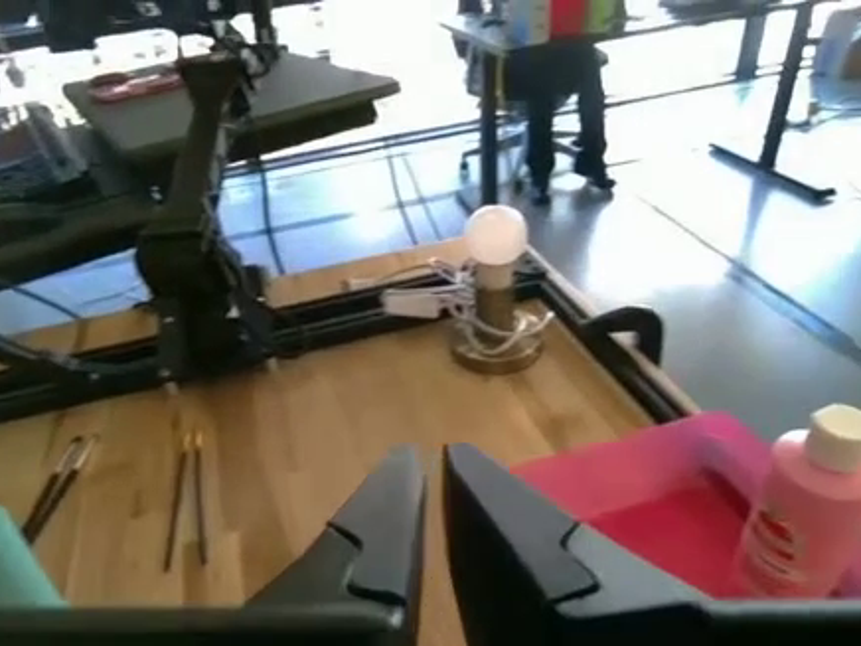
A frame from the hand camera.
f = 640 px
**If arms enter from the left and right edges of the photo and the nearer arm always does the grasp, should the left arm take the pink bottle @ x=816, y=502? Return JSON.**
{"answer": "no"}

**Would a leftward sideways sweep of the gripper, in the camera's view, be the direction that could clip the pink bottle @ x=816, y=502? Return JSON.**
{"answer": "no"}

